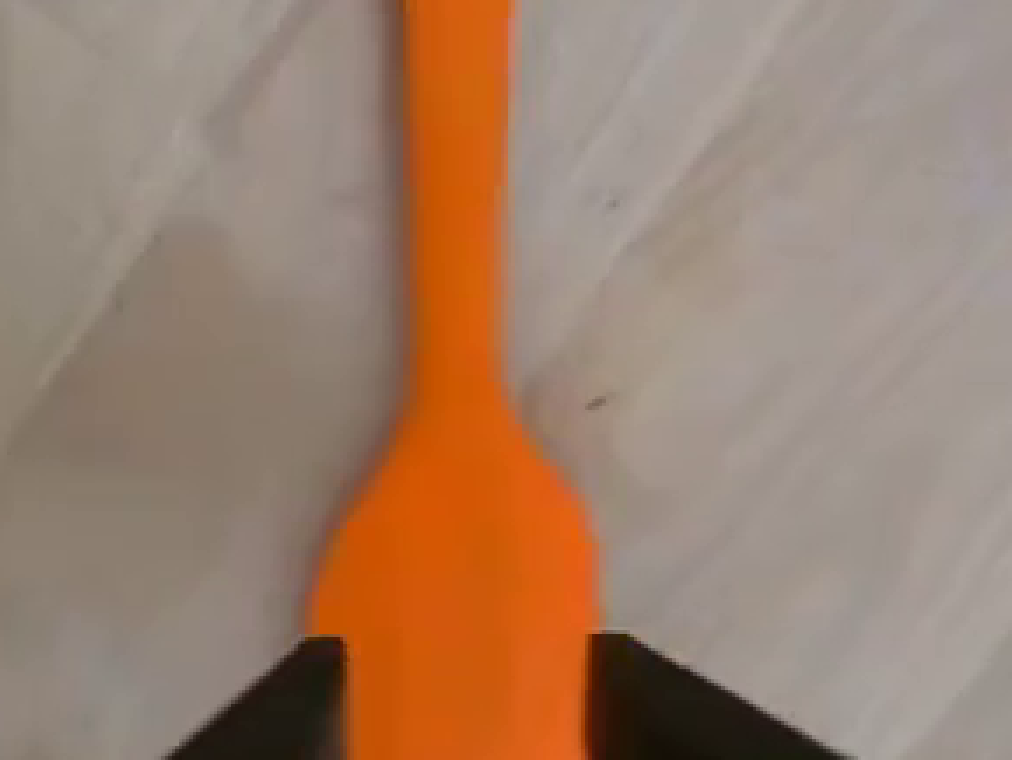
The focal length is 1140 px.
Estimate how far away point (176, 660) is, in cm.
14.0
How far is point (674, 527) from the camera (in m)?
0.155
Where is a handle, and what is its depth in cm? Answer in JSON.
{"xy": [460, 152], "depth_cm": 12.2}
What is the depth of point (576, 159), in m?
0.134
